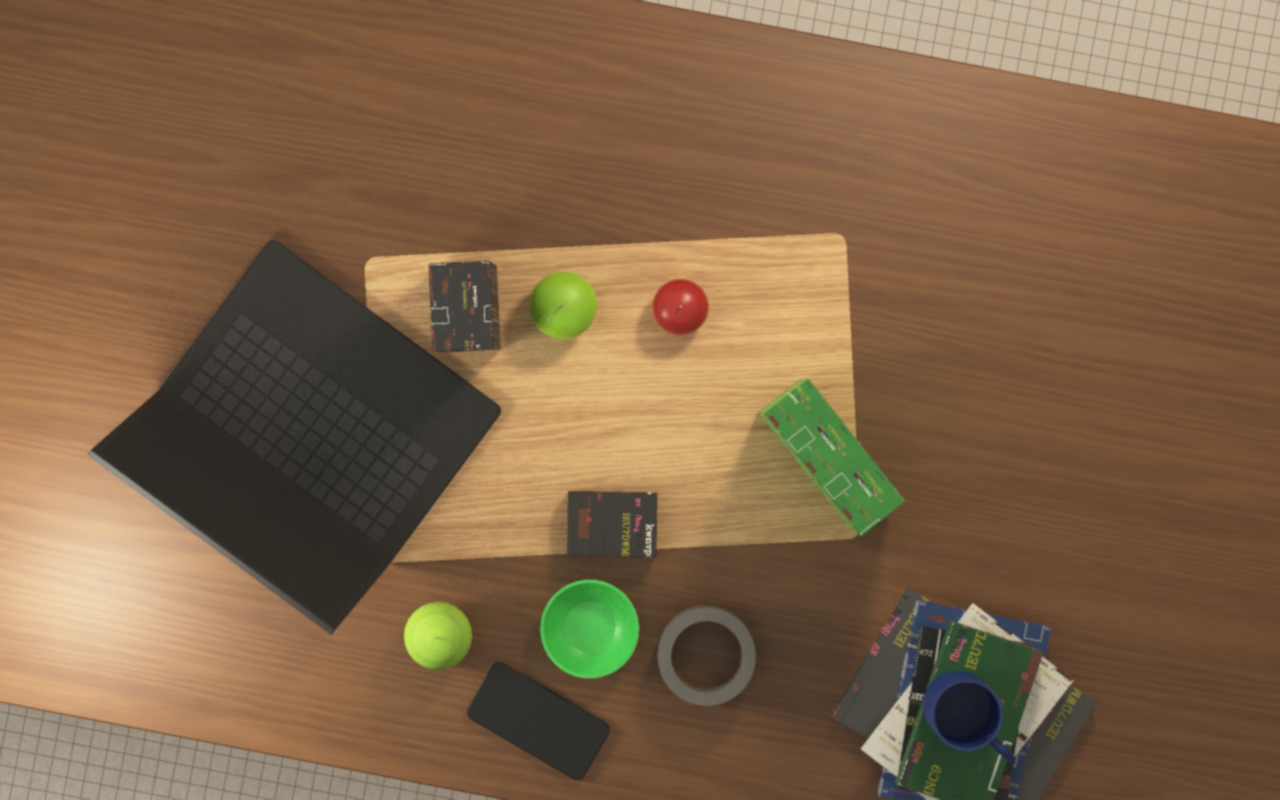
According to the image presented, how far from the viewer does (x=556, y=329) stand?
3.728 meters

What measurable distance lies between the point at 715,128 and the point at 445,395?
408 millimetres

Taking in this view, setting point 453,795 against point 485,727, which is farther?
point 453,795

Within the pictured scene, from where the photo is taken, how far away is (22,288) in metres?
3.787

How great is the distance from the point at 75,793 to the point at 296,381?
0.961m

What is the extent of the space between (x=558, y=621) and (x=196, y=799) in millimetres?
907

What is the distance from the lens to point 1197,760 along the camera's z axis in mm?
3787

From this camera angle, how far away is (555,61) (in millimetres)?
3784

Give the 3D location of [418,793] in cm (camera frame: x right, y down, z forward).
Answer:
(-28.3, 50.2, 449.8)

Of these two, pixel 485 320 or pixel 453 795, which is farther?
pixel 453 795

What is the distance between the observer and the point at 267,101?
12.418 ft

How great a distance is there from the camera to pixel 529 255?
12.417 feet

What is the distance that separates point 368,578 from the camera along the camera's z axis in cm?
372.2

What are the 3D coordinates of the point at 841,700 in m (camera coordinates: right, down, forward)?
(0.217, 0.323, 3.786)

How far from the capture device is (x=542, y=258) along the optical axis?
12.417 feet

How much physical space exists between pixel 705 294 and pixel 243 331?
496 millimetres
